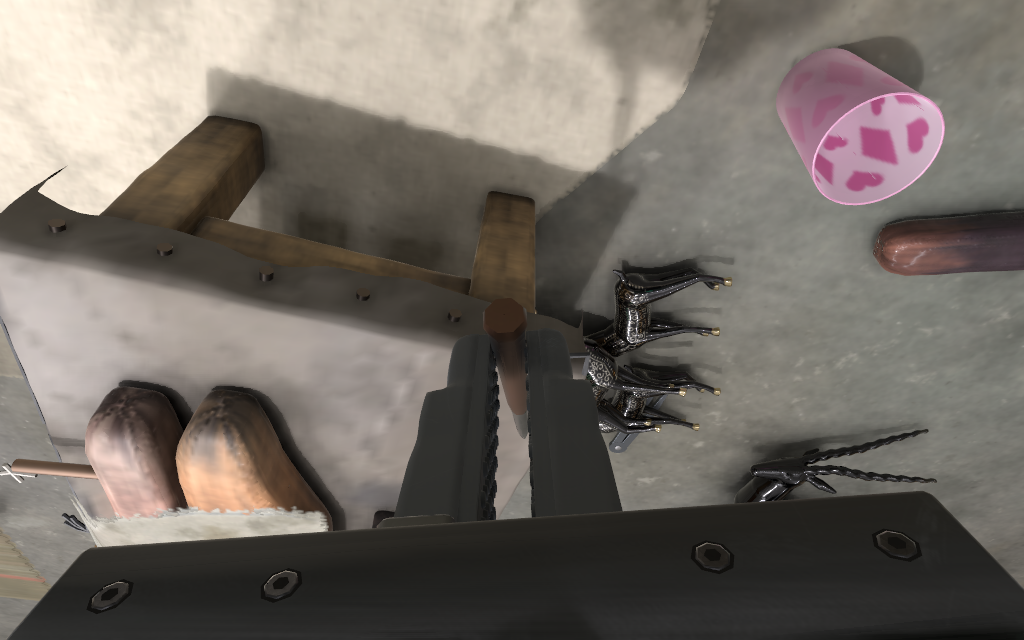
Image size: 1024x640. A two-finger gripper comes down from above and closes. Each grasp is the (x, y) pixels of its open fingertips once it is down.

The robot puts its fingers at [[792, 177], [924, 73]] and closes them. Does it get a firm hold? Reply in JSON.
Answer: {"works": true}

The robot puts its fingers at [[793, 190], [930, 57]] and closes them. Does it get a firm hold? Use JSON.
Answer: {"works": true}

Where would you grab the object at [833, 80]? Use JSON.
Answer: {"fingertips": [[786, 180], [929, 65]]}

